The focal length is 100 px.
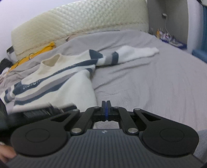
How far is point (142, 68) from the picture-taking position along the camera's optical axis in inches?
16.26

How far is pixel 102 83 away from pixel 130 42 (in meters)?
0.495

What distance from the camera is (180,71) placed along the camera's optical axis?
0.365 m

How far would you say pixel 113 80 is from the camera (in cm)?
36.4

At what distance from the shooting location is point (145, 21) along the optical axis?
917 millimetres

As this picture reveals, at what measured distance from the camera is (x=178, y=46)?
83.9cm

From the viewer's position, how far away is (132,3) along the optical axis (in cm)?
77.3

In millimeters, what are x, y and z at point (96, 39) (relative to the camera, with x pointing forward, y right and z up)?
(668, -68, 313)

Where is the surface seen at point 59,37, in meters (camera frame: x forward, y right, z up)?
(0.808, -0.461, 0.440)

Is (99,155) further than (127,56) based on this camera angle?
No

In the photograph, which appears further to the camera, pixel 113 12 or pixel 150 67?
pixel 113 12

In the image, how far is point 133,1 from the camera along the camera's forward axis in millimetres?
762

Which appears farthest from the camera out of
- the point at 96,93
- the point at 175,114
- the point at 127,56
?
the point at 127,56

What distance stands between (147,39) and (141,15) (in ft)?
1.491

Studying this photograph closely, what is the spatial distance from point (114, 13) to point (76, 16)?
15.04 inches

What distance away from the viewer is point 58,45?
0.838 meters

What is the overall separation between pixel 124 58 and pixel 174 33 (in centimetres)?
116.7
